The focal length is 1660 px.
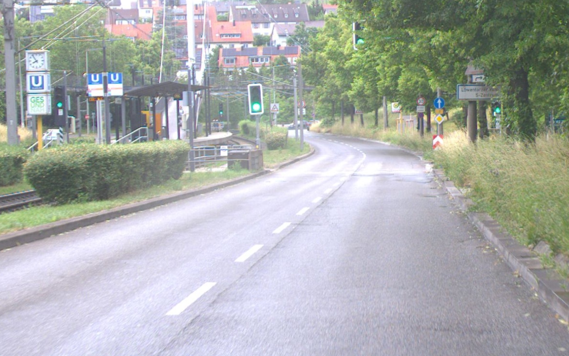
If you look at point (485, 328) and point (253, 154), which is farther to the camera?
point (253, 154)

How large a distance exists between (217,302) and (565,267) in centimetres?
412

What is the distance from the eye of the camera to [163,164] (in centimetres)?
4599

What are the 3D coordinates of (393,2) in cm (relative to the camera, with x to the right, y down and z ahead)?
(244, -389, 3692)

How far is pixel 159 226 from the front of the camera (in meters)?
28.8

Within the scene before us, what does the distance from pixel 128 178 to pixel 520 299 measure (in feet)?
77.2

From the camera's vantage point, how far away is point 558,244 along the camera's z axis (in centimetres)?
1821

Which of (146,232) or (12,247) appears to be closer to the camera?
(12,247)

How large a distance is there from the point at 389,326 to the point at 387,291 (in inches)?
131

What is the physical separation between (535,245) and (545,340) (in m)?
8.63

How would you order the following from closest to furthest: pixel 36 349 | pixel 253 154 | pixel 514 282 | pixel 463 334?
pixel 36 349
pixel 463 334
pixel 514 282
pixel 253 154

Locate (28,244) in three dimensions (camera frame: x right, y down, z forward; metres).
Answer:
(-3.48, 0.89, 22.70)

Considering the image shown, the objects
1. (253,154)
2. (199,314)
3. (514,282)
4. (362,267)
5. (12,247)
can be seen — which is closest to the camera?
(199,314)

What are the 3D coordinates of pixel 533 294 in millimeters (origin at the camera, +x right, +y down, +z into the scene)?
(2497, 1162, 16506)

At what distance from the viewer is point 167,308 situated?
50.0 feet

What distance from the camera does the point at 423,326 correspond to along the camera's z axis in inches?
537

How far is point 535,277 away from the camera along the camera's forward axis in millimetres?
17979

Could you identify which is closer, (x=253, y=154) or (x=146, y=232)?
(x=146, y=232)

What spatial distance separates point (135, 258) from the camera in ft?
70.2

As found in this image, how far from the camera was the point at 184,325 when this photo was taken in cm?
1378

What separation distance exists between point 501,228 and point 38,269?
8.99 metres

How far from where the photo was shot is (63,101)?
62.1 meters

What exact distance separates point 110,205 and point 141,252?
10924 millimetres
